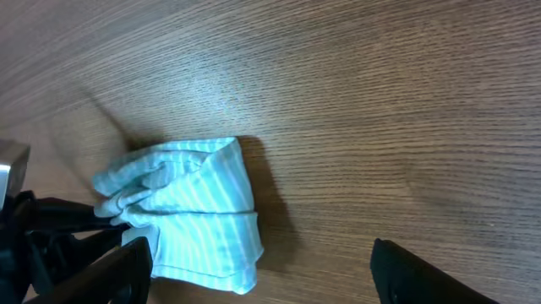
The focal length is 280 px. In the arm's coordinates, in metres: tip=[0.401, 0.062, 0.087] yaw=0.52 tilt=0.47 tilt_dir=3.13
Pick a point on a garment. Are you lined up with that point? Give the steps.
Garment: at (175, 185)
Where the gripper would land: (328, 177)
Offset right in the image ≈ -0.107 m
Offset up in the image ≈ -0.011 m
Image right, in the arm's axes = (cos(yaw), sin(yaw)) = (cos(0.52), sin(0.52)) = (0.868, 0.497)
Image up, in the arm's axes = (-sin(yaw), cos(yaw)) = (-0.497, 0.868)
Move = offset right · image right + offset up · image up = -0.107 · (0.868, 0.497) + (-0.011) · (-0.497, 0.868) = (-0.087, -0.063) m
Goal = tip + move = (0.401, 0.062) + (-0.087, -0.063) = (0.314, -0.001) m
Distance to move = √((-0.087)² + (-0.063)²) = 0.107 m
Lined up (within 0.02 m)? 0.107 ≥ 0.02, so no
